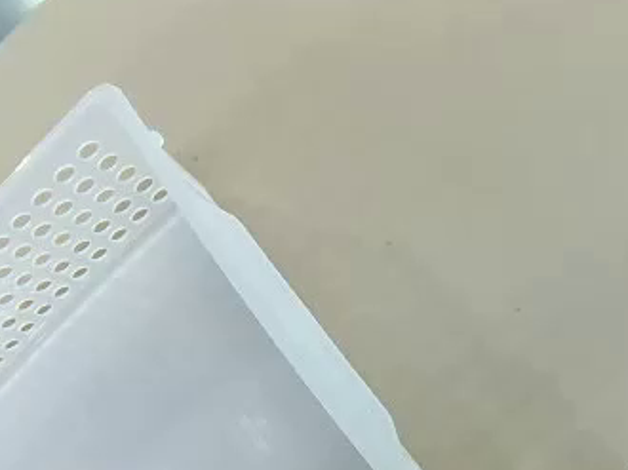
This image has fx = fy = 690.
[INFO] the surface at (564,111) depth: 10.2 inches
[INFO] camera-to-surface at (214,322) distance: 9.9 inches
[INFO] range to the surface at (608,229): 9.6 inches
[INFO] measured distance the surface at (608,229) to the surface at (214,322): 6.0 inches
[INFO] nearer of the surface at (198,467) and the surface at (457,40): the surface at (198,467)
[INFO] the surface at (330,147) depth: 10.6 inches
[INFO] the surface at (495,318) camera distance: 9.6 inches
